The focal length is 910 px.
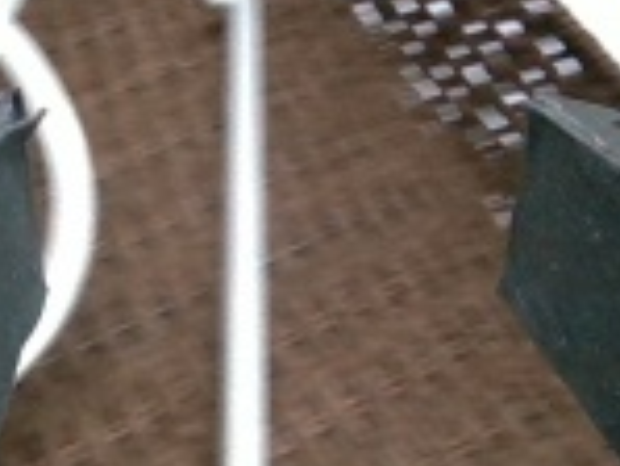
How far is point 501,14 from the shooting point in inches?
11.48

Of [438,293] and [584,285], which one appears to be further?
[438,293]

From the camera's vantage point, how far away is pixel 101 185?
279 millimetres

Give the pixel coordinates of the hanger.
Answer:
(247, 60)

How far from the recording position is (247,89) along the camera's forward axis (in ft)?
1.022

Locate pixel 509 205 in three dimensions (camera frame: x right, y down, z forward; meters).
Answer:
(0.066, -0.009, 0.312)

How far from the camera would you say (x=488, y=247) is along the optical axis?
0.302m

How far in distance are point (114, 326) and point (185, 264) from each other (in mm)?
30

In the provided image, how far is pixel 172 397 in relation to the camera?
9.75 inches

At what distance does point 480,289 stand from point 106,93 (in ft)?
0.452

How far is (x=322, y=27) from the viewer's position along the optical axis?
0.337 metres

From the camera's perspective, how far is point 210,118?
302 millimetres

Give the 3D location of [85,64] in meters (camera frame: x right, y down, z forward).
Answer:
(-0.077, -0.057, 0.302)

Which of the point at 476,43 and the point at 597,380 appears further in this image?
the point at 476,43

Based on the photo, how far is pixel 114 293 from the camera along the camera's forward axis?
0.260m

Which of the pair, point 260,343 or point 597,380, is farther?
point 260,343

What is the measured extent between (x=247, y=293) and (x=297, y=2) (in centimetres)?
12.7
